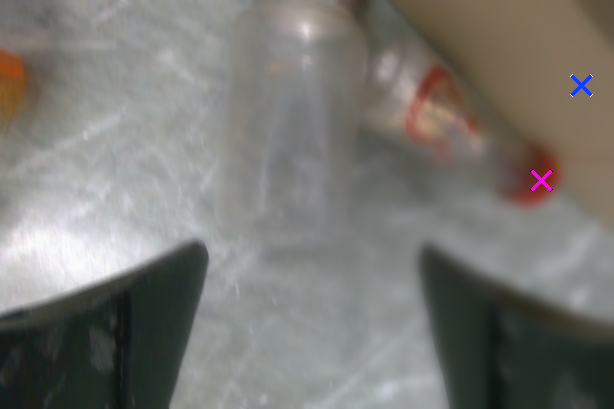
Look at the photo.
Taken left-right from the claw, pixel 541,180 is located fifteen centimetres to the right.
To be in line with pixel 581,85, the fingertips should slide thirteen centimetres to the right.
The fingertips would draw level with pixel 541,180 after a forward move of nine centimetres.
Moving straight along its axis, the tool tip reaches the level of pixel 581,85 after eight centimetres.
